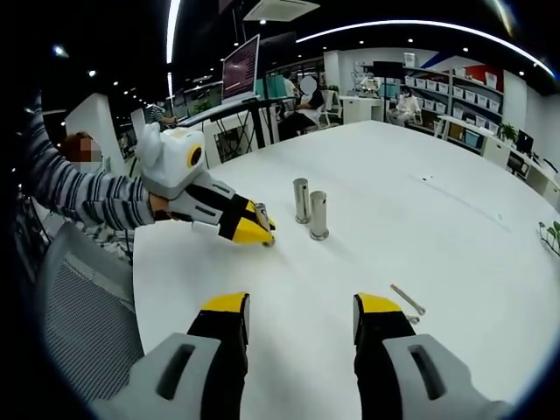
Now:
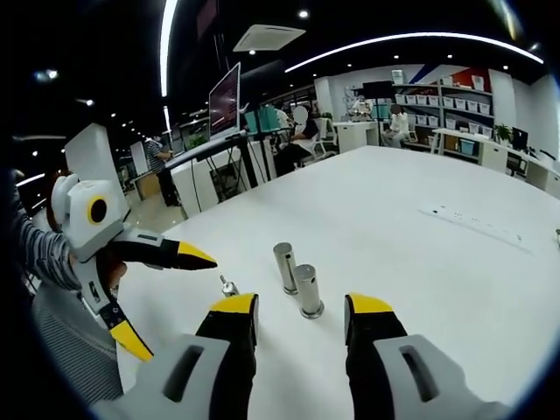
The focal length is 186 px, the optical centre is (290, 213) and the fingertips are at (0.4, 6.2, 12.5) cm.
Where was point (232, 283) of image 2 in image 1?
[262, 204]
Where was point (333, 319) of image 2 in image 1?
[336, 244]
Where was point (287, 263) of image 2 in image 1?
[302, 194]
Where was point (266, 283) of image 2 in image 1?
[281, 215]
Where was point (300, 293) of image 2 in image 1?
[311, 220]
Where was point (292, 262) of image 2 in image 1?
[306, 194]
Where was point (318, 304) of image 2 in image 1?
[324, 227]
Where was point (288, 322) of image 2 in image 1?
[299, 243]
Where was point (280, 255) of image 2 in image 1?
[298, 187]
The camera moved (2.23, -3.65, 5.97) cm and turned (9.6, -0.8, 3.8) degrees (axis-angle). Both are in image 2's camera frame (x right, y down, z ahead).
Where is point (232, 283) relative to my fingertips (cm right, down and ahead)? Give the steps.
Match in image 1: (262, 204)
Lens distortion: too large to triangulate
Depth by eye ~ 15.3 cm
Right of the camera ~ -5.3 cm
Down from the camera ~ 6.3 cm
From the fingertips = (right, down, depth) - fingertips = (-5.3, 6.3, 15.3) - (0.4, 6.2, 12.5) = (-5.7, 0.1, 2.8) cm
Would the fingertips close on that exact spot? no
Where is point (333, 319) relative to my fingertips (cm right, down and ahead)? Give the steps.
Match in image 1: (336, 244)
Lens distortion: too large to triangulate
Depth by eye ~ 16.7 cm
Right of the camera ~ 4.5 cm
Down from the camera ~ 11.1 cm
From the fingertips = (right, down, depth) - fingertips = (4.5, 11.1, 16.7) - (0.4, 6.2, 12.5) = (4.1, 4.9, 4.2) cm
Would the fingertips close on that exact spot? no
